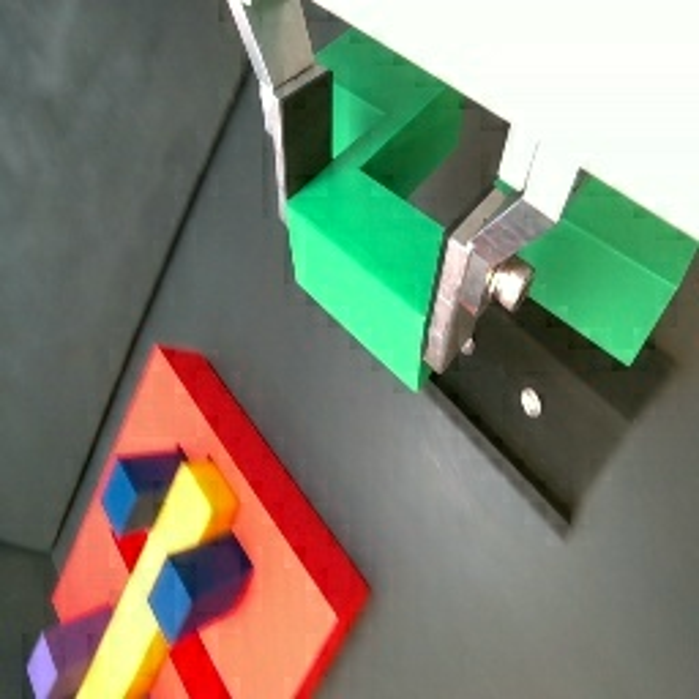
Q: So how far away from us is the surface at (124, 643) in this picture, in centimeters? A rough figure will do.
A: approximately 32 centimeters
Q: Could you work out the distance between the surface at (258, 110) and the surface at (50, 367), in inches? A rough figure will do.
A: approximately 12 inches
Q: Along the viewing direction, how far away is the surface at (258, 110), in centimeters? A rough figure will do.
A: approximately 41 centimeters
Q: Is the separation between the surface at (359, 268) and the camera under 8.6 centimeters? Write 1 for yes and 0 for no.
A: 0
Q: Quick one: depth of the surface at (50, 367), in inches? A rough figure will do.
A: approximately 18 inches
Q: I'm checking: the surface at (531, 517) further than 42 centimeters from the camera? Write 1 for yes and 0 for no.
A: 0
